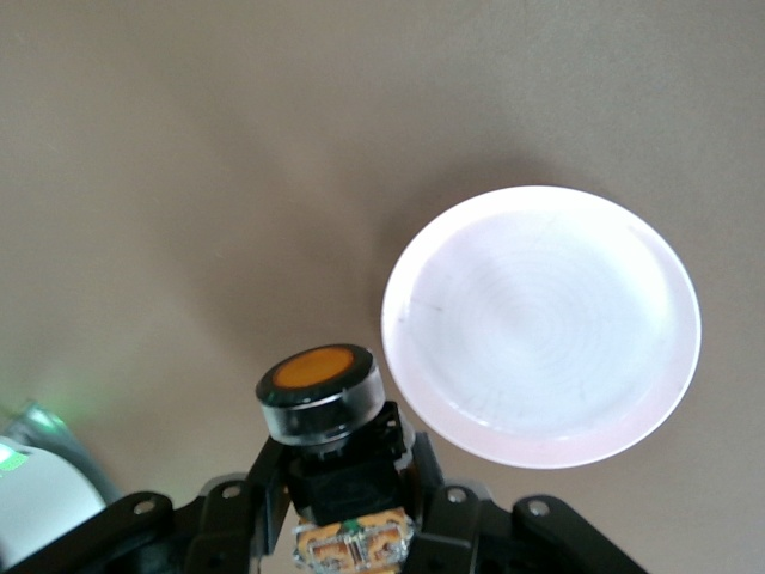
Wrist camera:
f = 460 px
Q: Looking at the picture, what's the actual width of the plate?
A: 18.6 centimetres
